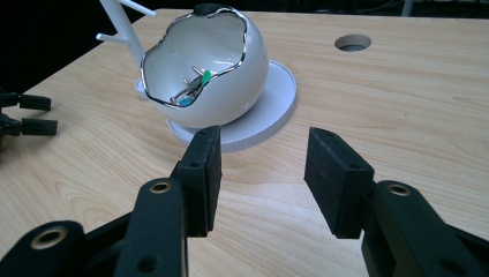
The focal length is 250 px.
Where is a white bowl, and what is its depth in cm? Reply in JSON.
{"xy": [211, 44], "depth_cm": 30.8}
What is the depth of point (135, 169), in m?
0.288
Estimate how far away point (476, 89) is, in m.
0.258
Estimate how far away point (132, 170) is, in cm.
28.8
